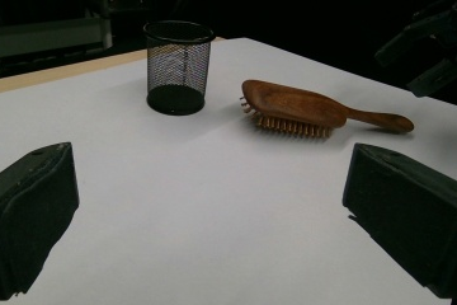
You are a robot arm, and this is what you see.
If this photo were mirrored by mistake, on which side of the hairbrush would the cup appear, left or right?
Right
Rotate this picture by 180°. Which side is the hairbrush on relative to the cup, left or right?
Left
